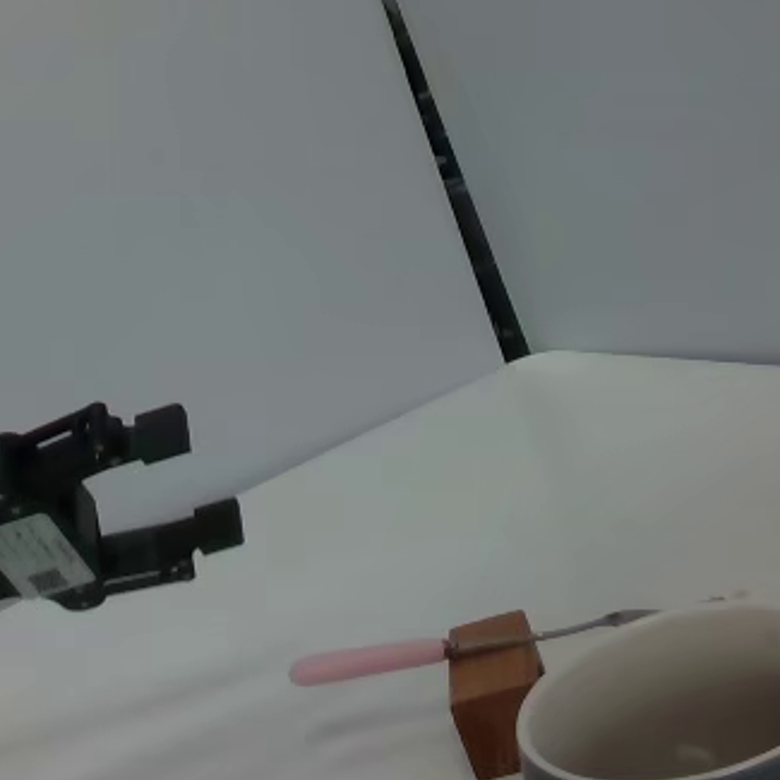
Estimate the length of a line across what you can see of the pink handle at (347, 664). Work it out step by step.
True span ≈ 6.3 cm
Opposite edges: (290, 674), (444, 648)
Span in the image = √((444 - 290)² + (674 - 648)²) = 156 px
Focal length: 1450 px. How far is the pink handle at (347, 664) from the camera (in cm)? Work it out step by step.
Distance from the camera = focal length · true span / span in the image = 1450 · 6.3 / 156 = 58.6 cm
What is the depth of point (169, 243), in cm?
90.6
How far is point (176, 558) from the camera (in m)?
0.565
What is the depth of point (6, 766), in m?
0.636
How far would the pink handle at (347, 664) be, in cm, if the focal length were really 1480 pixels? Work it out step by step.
Distance from the camera = focal length · true span / span in the image = 1480 · 6.3 / 156 = 59.8 cm
